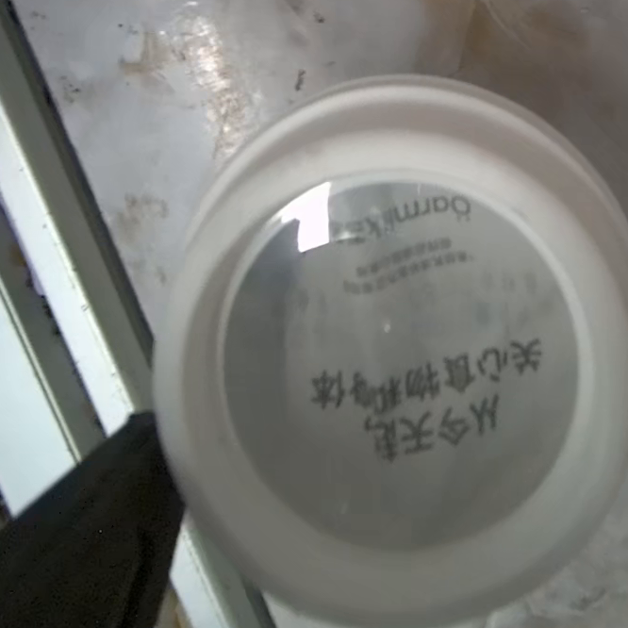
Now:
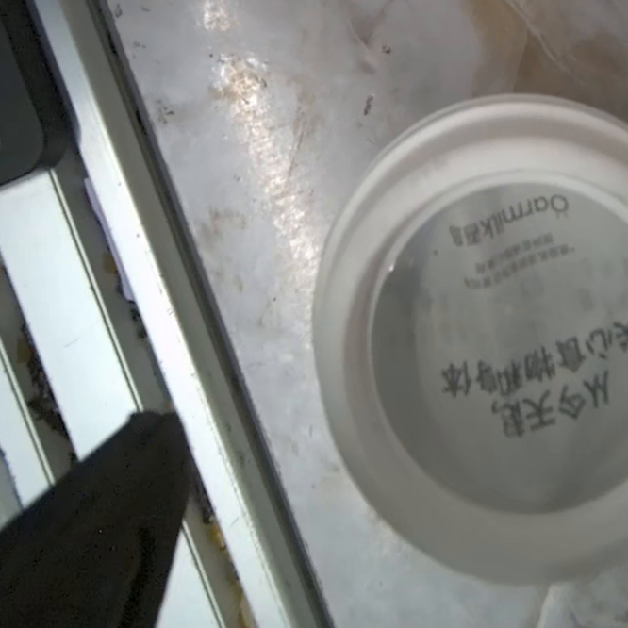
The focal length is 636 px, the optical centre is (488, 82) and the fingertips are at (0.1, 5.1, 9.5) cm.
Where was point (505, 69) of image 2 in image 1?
[451, 39]
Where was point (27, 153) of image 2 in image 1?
out of view
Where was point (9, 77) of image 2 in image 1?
out of view
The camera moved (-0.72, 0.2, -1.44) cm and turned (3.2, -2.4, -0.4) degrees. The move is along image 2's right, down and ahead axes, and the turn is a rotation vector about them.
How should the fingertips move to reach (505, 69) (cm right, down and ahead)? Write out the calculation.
Match in image 1: (451, 39)
Lens distortion: small
Corrected for the turn = (451, 39) rotated by (-3.2, 2.4, 0.4) degrees = (478, 74)
Disparity in x = 478 - 505 = -27 px
Pixels from centre = 478 - 488 = -10 px
Depth = (focal length × move right - pixels from centre × move ahead) / disparity = (636 × (-0.72) - (-10) × (-1.44)) / (-27) = (-457.92 - 14.4) / (-27) = -472.32 / (-27) = 17.5 cm
Right of the camera = (x - centre x) × depth / focal length = (505 - 488) × 17.5 / 636 = 0.5 cm
Down from the camera = (y - centre y) × depth / focal length = (69 - 82) × 17.5 / 636 = -0.4 cm
From the fingertips = (right, down, depth) - fingertips = (0.5, -0.4, 17.5) - (0.1, 5.1, 9.5) = (0.4, -5.5, 8.0) cm
Between the fingers? no
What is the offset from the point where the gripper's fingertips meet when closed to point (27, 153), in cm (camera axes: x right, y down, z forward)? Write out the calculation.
Match in image 1: out of view, so can't triangulate
Depth ≈ 16.4 cm
Right of the camera = (x - centre x) × depth / focal length = (27 - 488) × 16.4 / 636 = -11.9 cm
Down from the camera = (y - centre y) × depth / focal length = (153 - 82) × 16.4 / 636 = 1.8 cm
From the fingertips = (right, down, depth) - fingertips = (-11.9, 1.8, 16.4) - (0.1, 5.1, 9.5) = (-12.0, -3.3, 6.9) cm
Between the fingers? no
